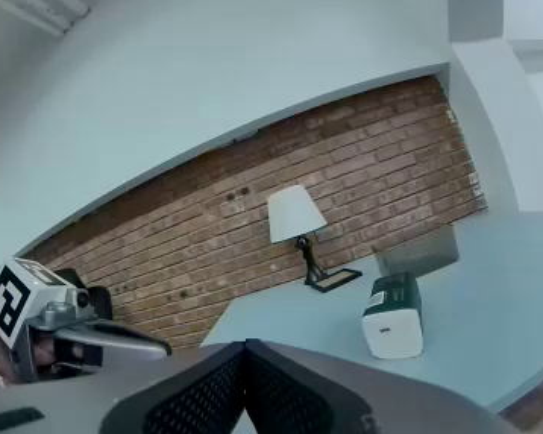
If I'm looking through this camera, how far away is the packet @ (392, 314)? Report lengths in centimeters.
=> 29.9 centimeters
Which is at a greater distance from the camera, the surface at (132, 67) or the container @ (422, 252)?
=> the surface at (132, 67)
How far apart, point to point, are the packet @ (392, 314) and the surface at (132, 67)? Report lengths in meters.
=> 1.374 meters
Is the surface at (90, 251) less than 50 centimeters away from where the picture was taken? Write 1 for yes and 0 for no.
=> 0
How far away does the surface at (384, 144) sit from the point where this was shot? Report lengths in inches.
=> 37.1 inches
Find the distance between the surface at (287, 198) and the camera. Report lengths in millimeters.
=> 814 millimeters
